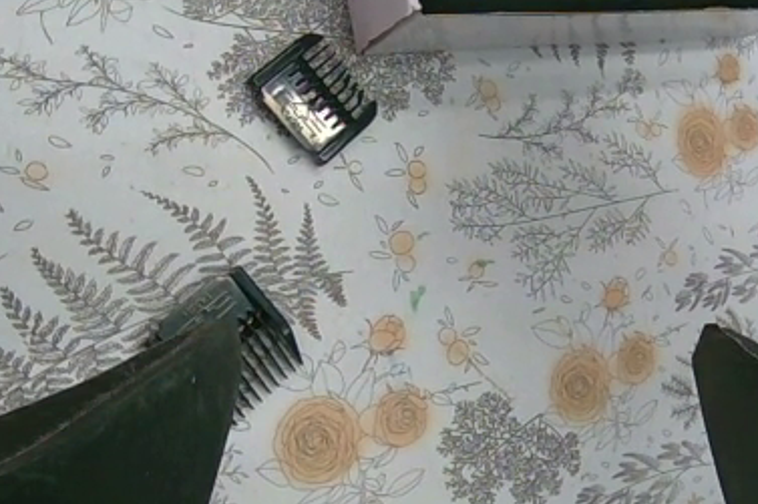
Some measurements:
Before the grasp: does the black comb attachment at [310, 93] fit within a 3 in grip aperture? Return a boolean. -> true
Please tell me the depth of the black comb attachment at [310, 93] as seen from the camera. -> The scene depth at the black comb attachment at [310, 93] is 13.7 in.
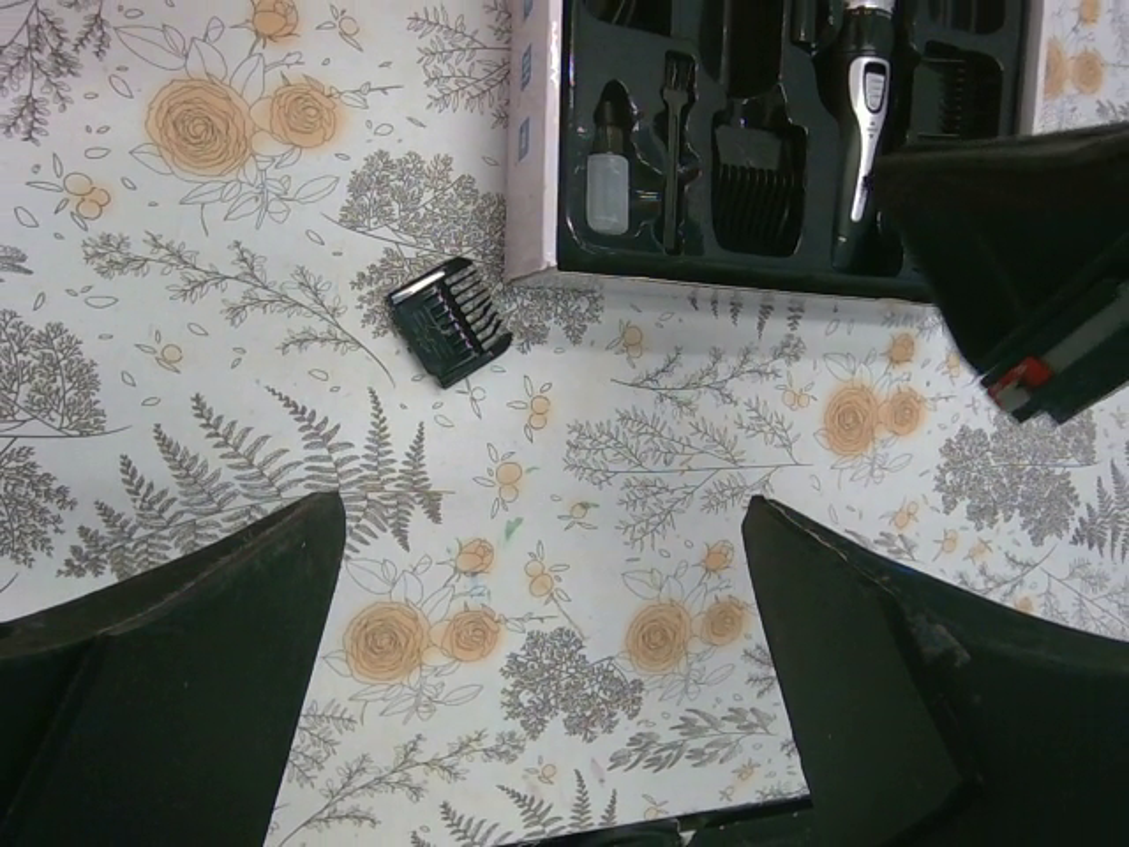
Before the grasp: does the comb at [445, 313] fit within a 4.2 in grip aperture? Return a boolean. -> true
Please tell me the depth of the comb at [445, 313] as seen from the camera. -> The scene depth at the comb at [445, 313] is 12.3 in.
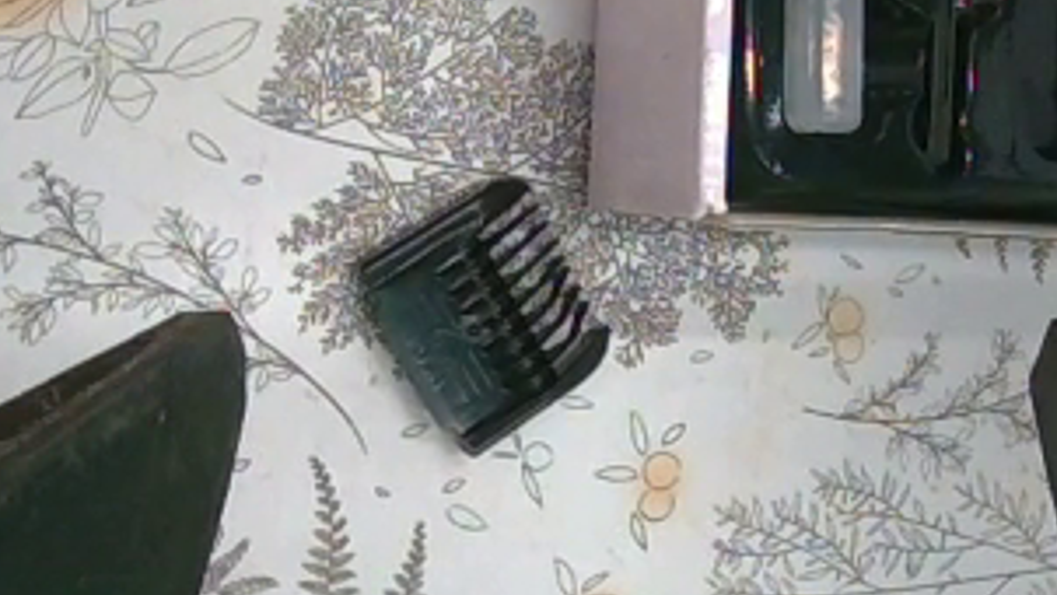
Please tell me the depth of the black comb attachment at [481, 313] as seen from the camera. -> The scene depth at the black comb attachment at [481, 313] is 11.7 in.
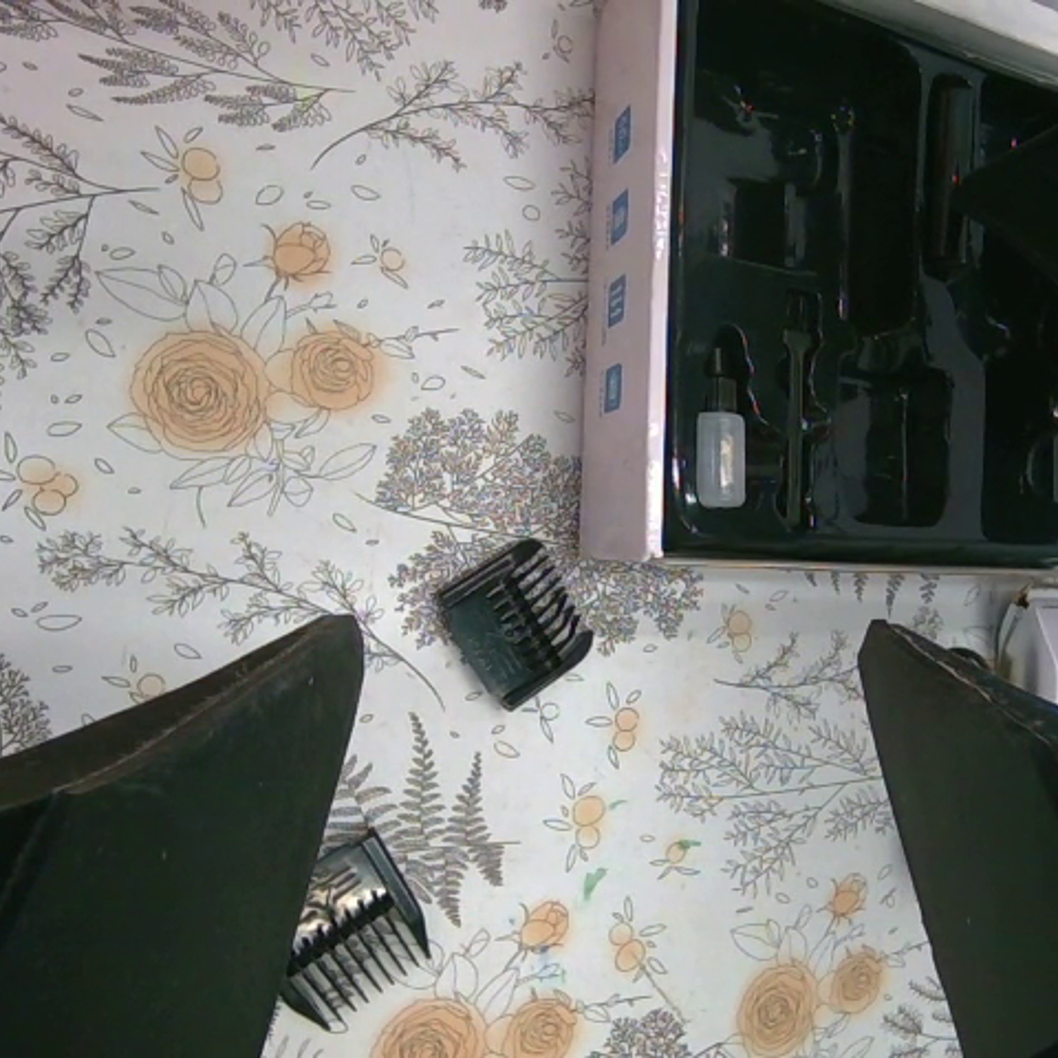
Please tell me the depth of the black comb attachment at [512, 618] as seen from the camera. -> The scene depth at the black comb attachment at [512, 618] is 11.9 in.
